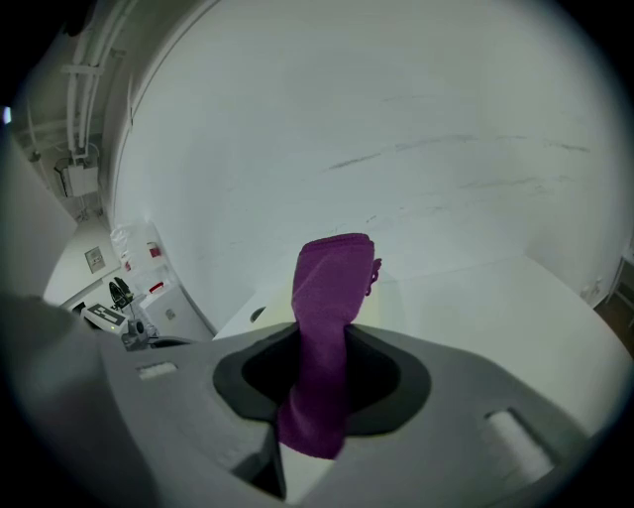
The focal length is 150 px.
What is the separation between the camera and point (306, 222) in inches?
14.93

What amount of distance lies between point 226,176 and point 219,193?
69 mm

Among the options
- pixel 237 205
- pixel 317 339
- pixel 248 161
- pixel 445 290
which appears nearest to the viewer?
pixel 317 339

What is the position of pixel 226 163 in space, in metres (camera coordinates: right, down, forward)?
(-0.277, -0.266, 0.377)

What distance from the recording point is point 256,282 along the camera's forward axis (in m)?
0.525

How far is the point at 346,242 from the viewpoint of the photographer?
11.6 cm

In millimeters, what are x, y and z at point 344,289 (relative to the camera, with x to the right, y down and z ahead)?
(19, 28, 104)

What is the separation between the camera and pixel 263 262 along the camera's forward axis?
0.477 m

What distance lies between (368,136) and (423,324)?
392 millimetres

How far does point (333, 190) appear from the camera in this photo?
0.329 metres

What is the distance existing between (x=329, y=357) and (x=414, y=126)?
0.408 m

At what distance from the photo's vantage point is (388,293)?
0.335m

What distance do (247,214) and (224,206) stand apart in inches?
4.02

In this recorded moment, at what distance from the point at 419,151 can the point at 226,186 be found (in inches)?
20.69

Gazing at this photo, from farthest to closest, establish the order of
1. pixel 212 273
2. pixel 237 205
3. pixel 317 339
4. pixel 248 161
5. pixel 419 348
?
pixel 212 273 → pixel 237 205 → pixel 248 161 → pixel 317 339 → pixel 419 348

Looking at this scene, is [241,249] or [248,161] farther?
[241,249]

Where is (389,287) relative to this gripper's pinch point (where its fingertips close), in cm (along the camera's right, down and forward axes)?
(19.1, 4.0, 24.6)

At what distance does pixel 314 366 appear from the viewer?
8.9cm

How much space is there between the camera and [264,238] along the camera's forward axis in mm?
438

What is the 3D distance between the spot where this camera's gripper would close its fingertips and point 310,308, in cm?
1.3

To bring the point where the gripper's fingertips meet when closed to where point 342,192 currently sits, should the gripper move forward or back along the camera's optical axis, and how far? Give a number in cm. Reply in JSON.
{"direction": "forward", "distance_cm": 22.0}

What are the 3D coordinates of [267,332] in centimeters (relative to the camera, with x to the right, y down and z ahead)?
(-3.1, 5.2, 8.6)

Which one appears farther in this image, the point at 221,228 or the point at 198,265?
the point at 198,265

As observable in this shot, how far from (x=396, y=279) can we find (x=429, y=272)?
8.8 centimetres

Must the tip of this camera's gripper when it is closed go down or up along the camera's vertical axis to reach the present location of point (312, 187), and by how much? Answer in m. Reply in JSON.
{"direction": "up", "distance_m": 0.204}

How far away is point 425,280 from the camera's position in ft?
1.070

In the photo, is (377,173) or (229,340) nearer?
(229,340)
